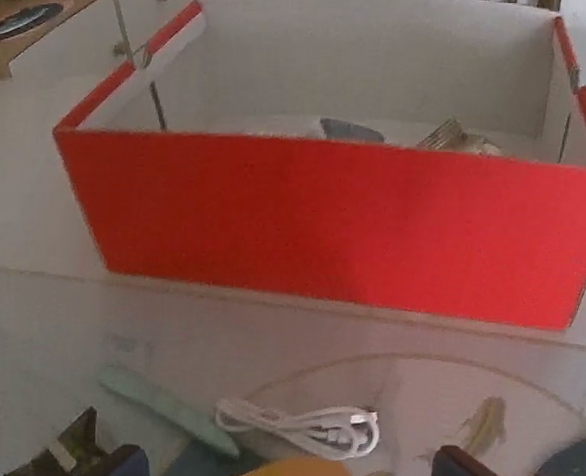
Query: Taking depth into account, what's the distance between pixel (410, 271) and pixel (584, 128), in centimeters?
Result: 12 cm.
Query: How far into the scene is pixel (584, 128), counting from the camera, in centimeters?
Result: 26 cm.
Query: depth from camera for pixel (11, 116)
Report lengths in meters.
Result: 0.56 m.
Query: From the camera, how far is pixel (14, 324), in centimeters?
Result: 33 cm.
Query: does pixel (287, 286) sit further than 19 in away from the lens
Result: No.
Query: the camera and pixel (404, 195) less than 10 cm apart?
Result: No.
